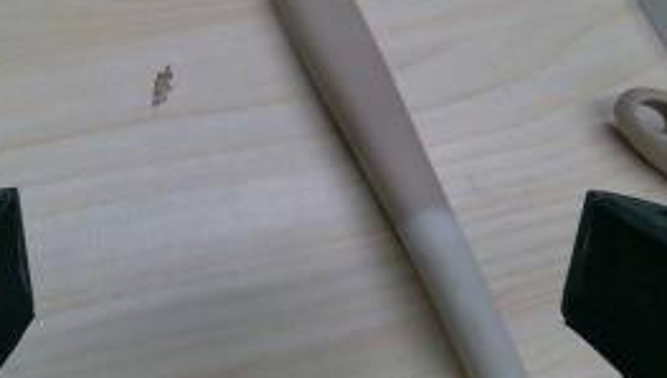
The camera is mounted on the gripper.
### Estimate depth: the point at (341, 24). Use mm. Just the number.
178

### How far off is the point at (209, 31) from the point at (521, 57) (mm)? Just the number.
109

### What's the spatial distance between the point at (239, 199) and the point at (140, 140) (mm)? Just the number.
37

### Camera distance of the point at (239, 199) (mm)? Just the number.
166

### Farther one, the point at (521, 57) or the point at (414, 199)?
point at (521, 57)

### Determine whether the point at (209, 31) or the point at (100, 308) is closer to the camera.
point at (100, 308)

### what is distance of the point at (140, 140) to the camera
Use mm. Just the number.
167

